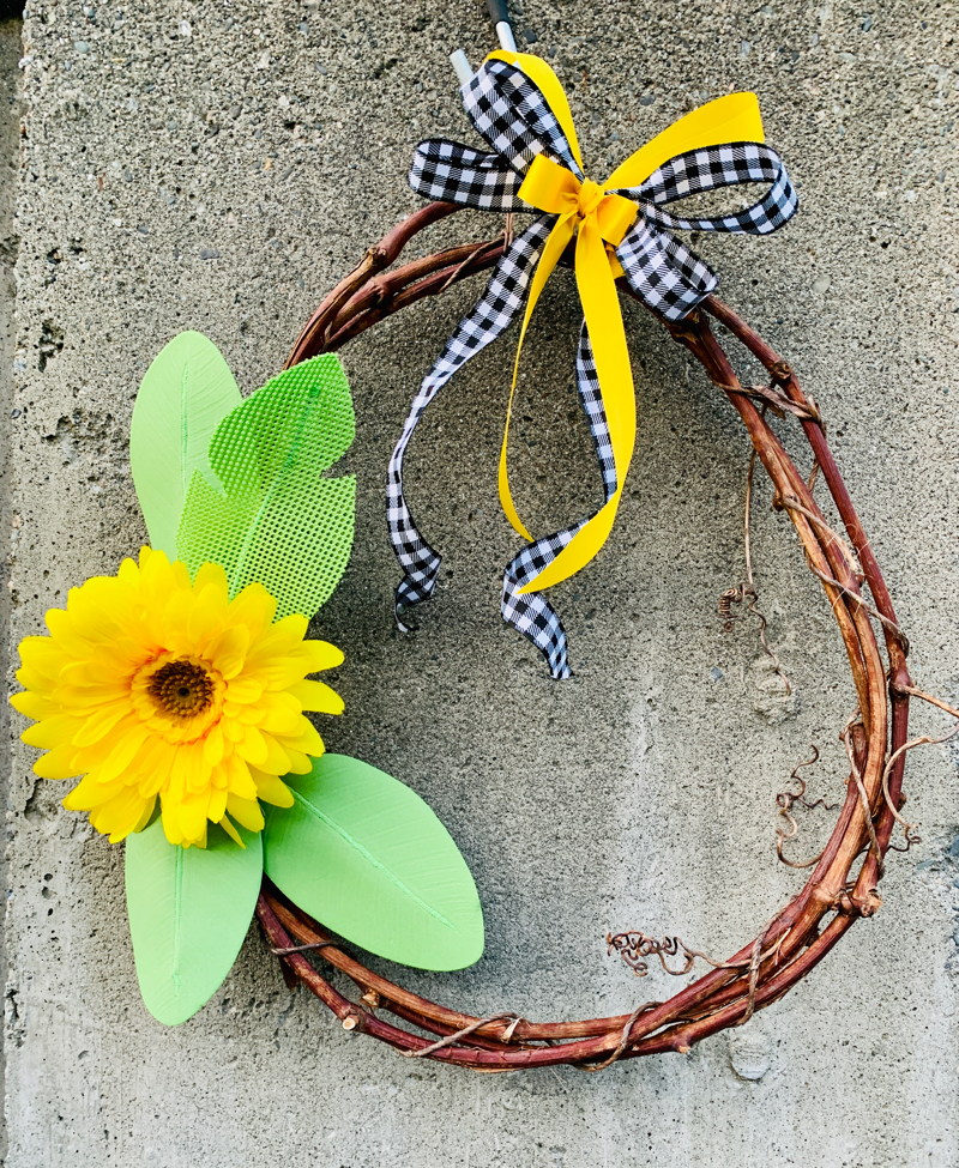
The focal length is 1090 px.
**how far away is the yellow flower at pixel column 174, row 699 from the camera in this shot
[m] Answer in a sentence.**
The estimated depth of the yellow flower at pixel column 174, row 699 from the camera is 0.36m.

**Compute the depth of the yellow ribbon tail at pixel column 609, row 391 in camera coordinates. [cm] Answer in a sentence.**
The distance between the lens and the yellow ribbon tail at pixel column 609, row 391 is 36cm.

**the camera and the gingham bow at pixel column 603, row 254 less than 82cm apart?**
Yes.

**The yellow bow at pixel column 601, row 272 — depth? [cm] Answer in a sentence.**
The camera is separated from the yellow bow at pixel column 601, row 272 by 36cm.

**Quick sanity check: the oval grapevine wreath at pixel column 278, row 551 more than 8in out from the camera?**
Yes.

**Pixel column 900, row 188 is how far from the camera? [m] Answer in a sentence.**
The distance between the lens and pixel column 900, row 188 is 0.41m.

